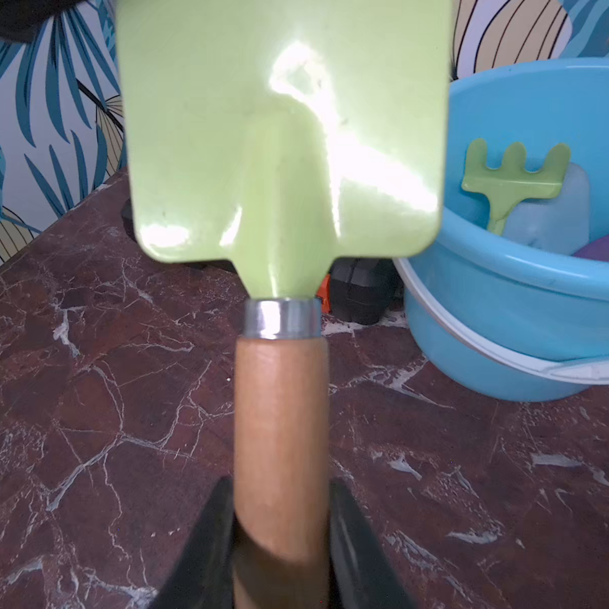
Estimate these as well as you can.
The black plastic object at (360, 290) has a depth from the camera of 318 mm.
